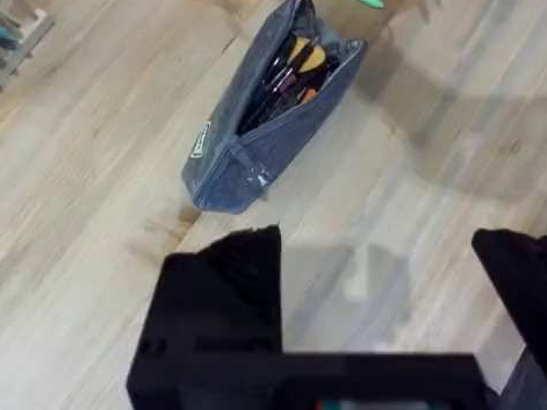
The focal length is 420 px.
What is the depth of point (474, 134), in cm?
48.0
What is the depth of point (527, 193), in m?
0.470
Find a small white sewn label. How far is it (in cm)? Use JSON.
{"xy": [196, 155], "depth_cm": 41.3}
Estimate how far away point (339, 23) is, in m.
0.495
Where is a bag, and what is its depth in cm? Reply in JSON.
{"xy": [237, 160], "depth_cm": 37.1}
